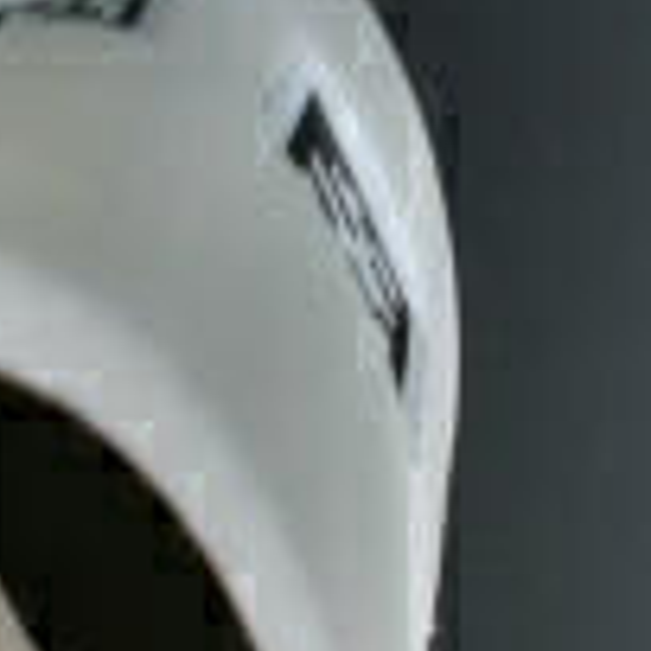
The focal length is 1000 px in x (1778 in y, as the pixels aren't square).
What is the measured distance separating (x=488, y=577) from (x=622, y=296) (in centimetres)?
3.5

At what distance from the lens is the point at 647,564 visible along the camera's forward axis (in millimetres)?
172

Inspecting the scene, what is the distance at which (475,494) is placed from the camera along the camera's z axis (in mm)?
171

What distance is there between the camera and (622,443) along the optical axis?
16.9cm

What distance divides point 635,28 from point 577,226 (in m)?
0.02

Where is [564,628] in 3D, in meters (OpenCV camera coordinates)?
(0.042, 0.030, 0.174)

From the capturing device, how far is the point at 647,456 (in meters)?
0.17

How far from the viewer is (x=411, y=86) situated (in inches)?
6.40

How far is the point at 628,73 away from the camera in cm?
16.2

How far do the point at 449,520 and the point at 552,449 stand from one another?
1.9 centimetres

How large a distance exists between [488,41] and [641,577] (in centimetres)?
5.9

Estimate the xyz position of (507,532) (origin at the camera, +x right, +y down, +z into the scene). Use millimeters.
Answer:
(31, 20, 172)

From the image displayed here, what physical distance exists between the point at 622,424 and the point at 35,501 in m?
0.10

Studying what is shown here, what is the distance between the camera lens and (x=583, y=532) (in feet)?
0.56

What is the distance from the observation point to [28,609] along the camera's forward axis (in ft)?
0.58

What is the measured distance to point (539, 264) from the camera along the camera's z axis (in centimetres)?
16.6

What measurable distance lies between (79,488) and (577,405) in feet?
0.28

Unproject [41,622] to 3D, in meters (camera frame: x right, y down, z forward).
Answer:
(-0.050, 0.029, 0.177)
